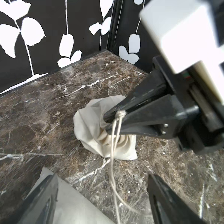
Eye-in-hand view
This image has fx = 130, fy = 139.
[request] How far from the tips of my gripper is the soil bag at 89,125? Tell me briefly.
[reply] It measures 13.2cm.
